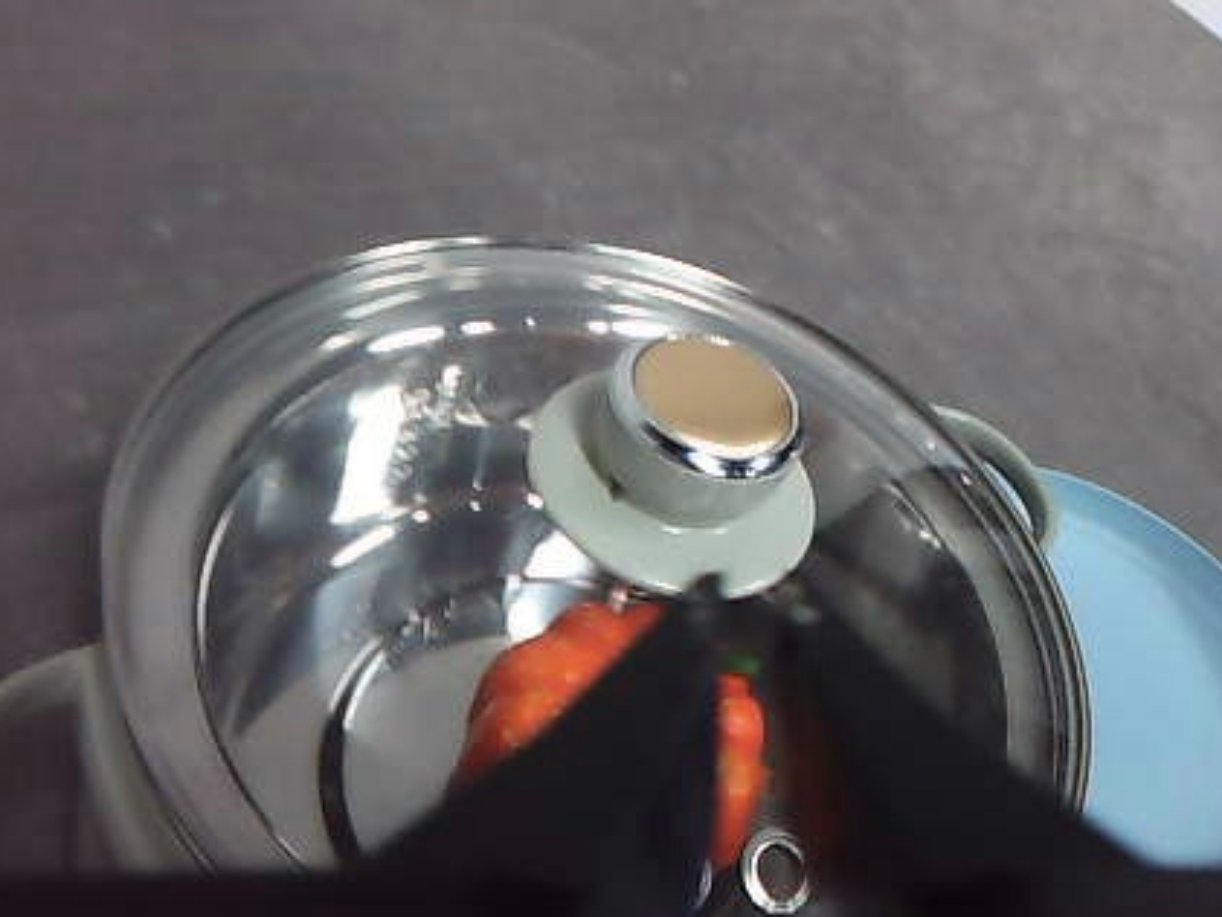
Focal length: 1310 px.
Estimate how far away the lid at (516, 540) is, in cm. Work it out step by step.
Actual size: about 23.9 cm
Endpoints: (106, 574), (1003, 501)
Size in pixels = sqrt((1003 - 106)^2 + (574 - 501)^2) = 900 px
Distance = focal length * actual size / size in pixels = 1310 * 23.9 / 900 = 34.8 cm
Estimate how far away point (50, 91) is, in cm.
60.7
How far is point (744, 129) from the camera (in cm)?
77.0
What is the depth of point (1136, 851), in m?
0.471
